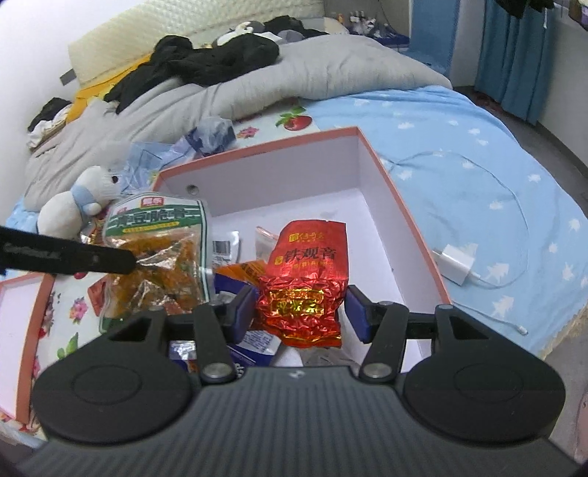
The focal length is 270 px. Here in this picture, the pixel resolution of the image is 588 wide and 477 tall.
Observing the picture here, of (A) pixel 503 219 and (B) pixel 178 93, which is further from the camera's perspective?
(B) pixel 178 93

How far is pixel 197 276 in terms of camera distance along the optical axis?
0.195 meters

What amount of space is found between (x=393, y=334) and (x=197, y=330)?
0.059 metres

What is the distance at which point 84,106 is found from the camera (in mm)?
1196

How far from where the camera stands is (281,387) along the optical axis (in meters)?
0.051

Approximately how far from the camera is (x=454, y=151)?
48.0 cm

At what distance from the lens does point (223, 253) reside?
15.41 inches

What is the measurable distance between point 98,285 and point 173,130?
41.9 centimetres

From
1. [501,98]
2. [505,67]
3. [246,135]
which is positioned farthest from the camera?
[501,98]

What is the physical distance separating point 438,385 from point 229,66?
33.68 inches

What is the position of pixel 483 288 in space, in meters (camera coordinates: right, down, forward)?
(0.243, 0.081, 0.293)

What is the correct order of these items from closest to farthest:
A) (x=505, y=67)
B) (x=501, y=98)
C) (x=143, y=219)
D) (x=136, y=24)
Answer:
(x=143, y=219) < (x=136, y=24) < (x=505, y=67) < (x=501, y=98)

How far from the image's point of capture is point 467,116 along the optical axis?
564 mm

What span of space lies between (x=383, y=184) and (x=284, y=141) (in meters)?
0.153

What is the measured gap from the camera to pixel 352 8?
1.475 meters

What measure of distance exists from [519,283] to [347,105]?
0.556 metres

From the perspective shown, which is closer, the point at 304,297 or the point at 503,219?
the point at 304,297

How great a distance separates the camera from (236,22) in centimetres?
140.0

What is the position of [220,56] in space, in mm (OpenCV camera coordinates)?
(-256, -558, 736)

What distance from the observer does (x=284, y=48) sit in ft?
2.817

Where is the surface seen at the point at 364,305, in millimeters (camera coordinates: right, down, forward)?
(27, 32, 106)

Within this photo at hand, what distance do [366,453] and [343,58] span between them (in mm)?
830
